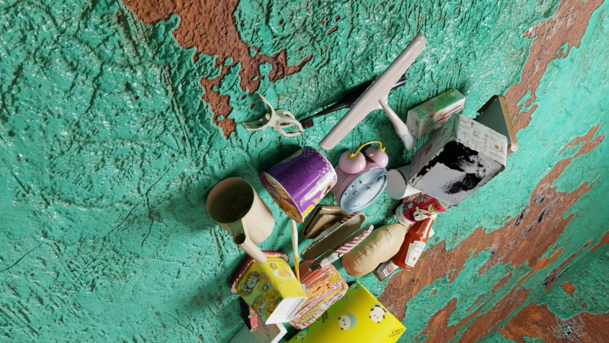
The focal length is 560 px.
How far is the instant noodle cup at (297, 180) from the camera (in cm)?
95.9
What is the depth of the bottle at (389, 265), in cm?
149.4
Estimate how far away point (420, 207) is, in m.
1.272
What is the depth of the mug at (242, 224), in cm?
92.7
